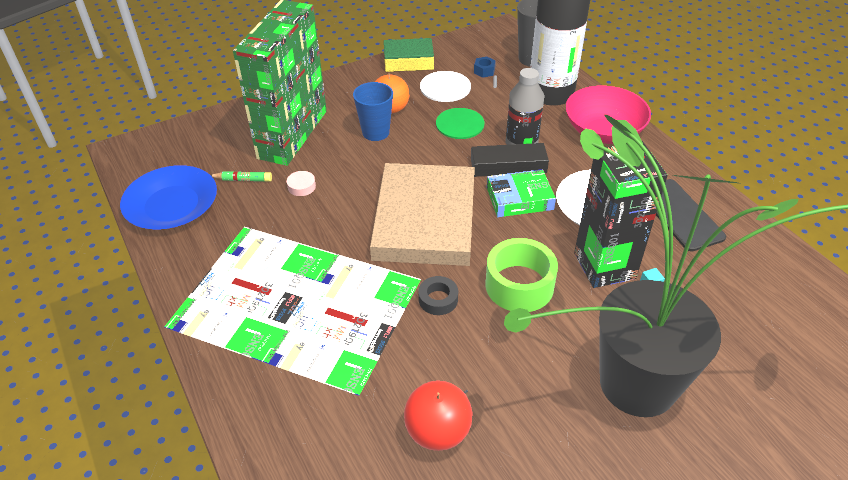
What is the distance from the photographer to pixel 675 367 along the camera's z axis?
32.05 inches

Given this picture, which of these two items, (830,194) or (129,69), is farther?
(129,69)

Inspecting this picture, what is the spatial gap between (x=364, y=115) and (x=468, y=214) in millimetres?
275

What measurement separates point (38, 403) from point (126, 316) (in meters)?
0.296

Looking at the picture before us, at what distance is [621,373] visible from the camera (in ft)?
2.789

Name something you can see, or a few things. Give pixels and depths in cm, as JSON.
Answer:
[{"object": "box", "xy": [281, 80], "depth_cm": 115.6}, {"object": "coaster", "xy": [460, 123], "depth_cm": 132.0}]

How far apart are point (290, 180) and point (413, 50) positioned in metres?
0.408

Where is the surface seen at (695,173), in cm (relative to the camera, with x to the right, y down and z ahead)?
(45.2, -11.1, 122.6)

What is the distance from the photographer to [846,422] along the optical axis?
90.4 cm

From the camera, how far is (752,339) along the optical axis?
0.991 meters

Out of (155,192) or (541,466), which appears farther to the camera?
(155,192)

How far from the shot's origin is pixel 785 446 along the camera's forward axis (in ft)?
2.894

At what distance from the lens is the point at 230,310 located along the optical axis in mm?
1033

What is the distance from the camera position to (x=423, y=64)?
56.48 inches

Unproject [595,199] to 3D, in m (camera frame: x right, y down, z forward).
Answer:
(0.230, -0.054, 0.988)

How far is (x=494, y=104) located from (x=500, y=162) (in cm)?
20.2

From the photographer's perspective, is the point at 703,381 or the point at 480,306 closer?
the point at 703,381

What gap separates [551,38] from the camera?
1.267 m
